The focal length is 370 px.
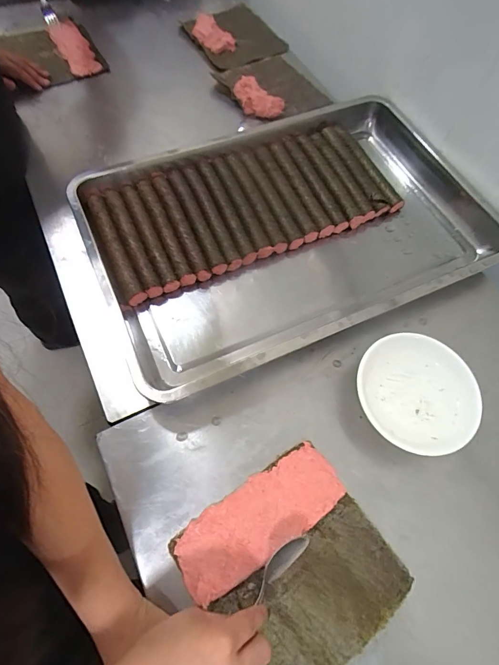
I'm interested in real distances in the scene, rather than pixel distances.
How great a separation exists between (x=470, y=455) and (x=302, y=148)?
524 millimetres

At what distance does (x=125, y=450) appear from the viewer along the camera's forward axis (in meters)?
0.435

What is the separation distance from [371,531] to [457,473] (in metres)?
0.127

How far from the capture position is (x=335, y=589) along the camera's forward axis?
0.386 m

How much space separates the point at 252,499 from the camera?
41.8cm

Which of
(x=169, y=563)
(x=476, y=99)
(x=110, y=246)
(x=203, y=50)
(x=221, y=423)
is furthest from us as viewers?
(x=203, y=50)

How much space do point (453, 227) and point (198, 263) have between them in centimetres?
41.2

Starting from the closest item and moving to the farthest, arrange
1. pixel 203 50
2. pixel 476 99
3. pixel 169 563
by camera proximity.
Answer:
1. pixel 169 563
2. pixel 476 99
3. pixel 203 50

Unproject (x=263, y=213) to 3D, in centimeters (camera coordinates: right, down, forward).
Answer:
(2.2, -18.4, 57.0)

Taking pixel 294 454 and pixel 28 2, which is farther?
pixel 28 2

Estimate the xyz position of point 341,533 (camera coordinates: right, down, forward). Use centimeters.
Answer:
(10.2, 22.3, 41.5)

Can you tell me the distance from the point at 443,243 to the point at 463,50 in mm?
270

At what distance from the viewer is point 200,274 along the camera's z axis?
0.521 meters

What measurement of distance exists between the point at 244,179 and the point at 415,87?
36.0cm

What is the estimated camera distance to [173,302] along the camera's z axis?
52.8cm

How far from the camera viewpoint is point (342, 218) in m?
0.578

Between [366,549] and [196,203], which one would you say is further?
[196,203]

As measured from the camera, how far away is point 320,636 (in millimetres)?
367

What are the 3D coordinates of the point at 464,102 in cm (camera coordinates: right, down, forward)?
(39.3, -42.1, 68.3)

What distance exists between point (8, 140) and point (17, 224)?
0.143 m

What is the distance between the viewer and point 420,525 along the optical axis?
1.387ft

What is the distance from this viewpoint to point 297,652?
365 millimetres
